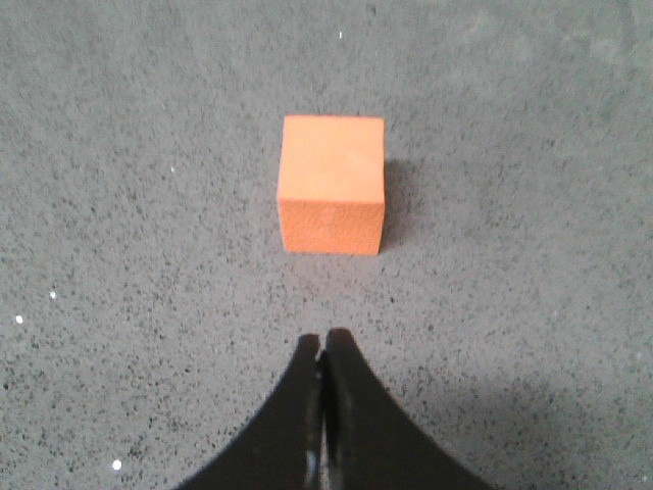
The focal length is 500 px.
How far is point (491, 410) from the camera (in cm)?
26.5
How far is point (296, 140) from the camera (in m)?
0.29
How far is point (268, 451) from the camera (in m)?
0.07
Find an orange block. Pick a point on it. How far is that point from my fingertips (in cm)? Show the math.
Where the fingertips would meet: at (335, 371), depth ≈ 11.7 cm
Orange block: at (330, 193), depth ≈ 27.0 cm
Ahead = object depth - fingertip depth = 27.0 - 11.7 = 15.3 cm
Right of the fingertips ≈ 0.1 cm
Down from the fingertips ≈ -5.3 cm
Straight-line distance = √(ahead² + right² + down²) = √(15.3² + 0.1² + (-5.3)²) = 16.2 cm
